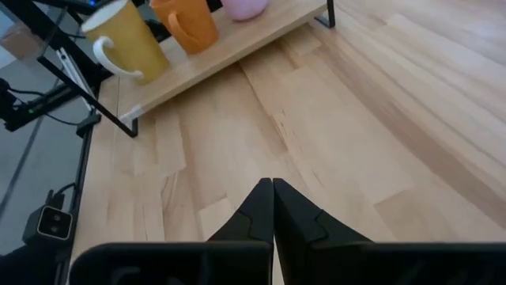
How far are the fingers' ends from the yellow mug near (x=126, y=36)? In inches, please.
=> 15.9 inches.
